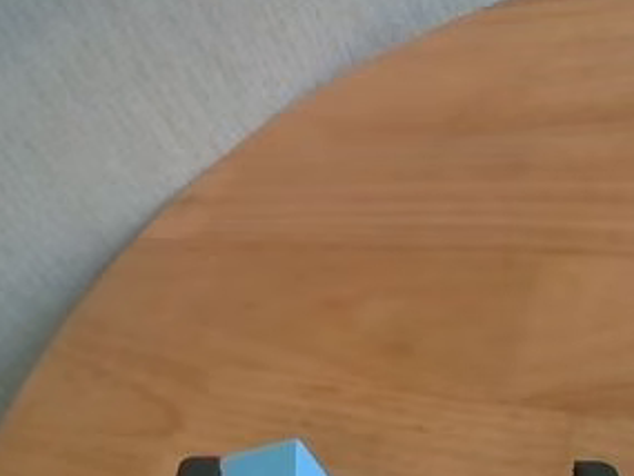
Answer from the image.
Where along the depth axis is the spot at pixel (x=470, y=381), counting from the camera (millimetres)? Answer: Depth: 331mm.
Distance from camera to the spot at pixel (x=123, y=292): does it exceed 300mm? Answer yes or no. Answer: yes
Does the spot at pixel (x=174, y=25) appear deeper in the image than the spot at pixel (x=457, y=428)? Answer yes or no. Answer: yes
how far the spot at pixel (x=3, y=7) from the spot at pixel (x=123, y=292)
I need it in millimetres. Answer: Straight line: 153mm.
